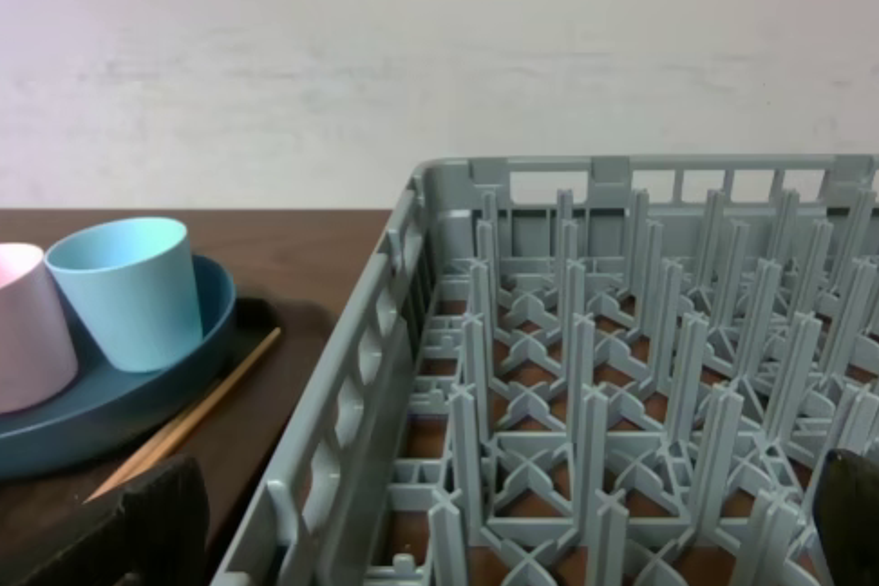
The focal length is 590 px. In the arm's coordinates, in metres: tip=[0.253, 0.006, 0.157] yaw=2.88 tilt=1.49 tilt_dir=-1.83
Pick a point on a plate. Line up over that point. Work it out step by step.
Plate: pixel (35, 442)
Spot straight below the gripper: below the picture
Error right in the picture ≈ -0.242 m
Error up in the picture ≈ 0.144 m
Picture right, in the arm's axes = (cos(yaw), sin(yaw)) = (cos(2.88), sin(2.88)) = (-0.966, 0.259)
Picture up, in the arm's axes = (-sin(yaw), cos(yaw)) = (-0.259, -0.966)
Move = error right × picture right + error up × picture up = -0.242 × (-0.966, 0.259) + 0.144 × (-0.259, -0.966) = (0.196, -0.202) m
New position = tip + move = (0.253, 0.006) + (0.196, -0.202) = (0.449, -0.196) m
Distance to move = √(0.196² + (-0.202)²) = 0.281 m
Lined up before the move (within 0.02 m)? 0.281 ≥ 0.02, so no
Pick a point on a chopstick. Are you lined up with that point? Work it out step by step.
Chopstick: pixel (179, 427)
Spot straight below the gripper: below the picture
Error right in the picture ≈ -0.200 m
Error up in the picture ≈ 0.186 m
Picture right, in the arm's axes = (cos(yaw), sin(yaw)) = (cos(2.88), sin(2.88)) = (-0.966, 0.259)
Picture up, in the arm's axes = (-sin(yaw), cos(yaw)) = (-0.259, -0.966)
Move = error right × picture right + error up × picture up = -0.200 × (-0.966, 0.259) + 0.186 × (-0.259, -0.966) = (0.145, -0.231) m
New position = tip + move = (0.253, 0.006) + (0.145, -0.231) = (0.398, -0.225) m
Distance to move = √(0.145² + (-0.231)²) = 0.273 m
Lined up (within 0.02 m)? 0.273 ≥ 0.02, so no
